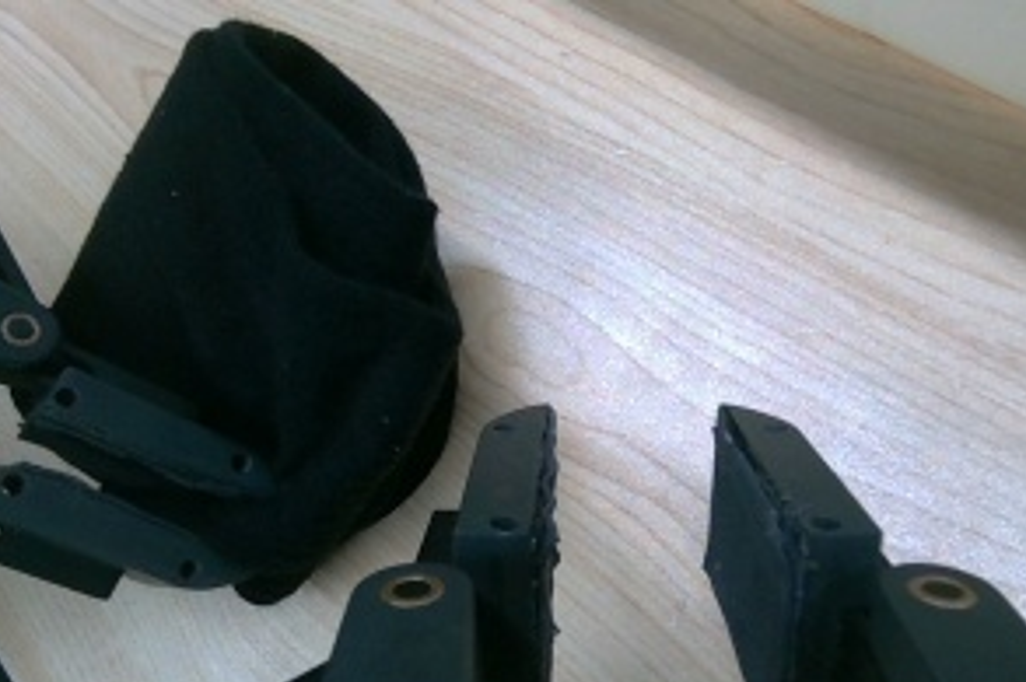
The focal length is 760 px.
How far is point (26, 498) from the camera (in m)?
0.106
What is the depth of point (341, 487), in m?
0.132
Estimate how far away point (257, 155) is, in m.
0.118
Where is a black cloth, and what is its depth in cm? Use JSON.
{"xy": [253, 288], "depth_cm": 12.5}
